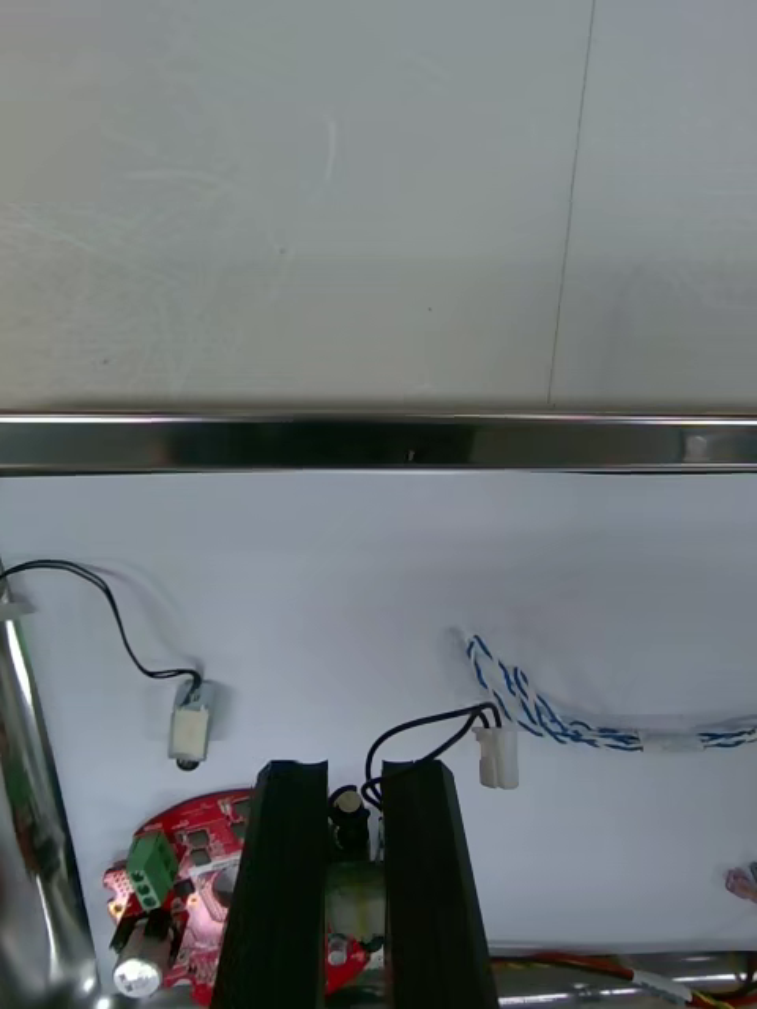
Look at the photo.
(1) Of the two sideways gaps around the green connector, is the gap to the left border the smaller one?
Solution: yes
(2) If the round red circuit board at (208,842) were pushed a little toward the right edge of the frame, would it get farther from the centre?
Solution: no
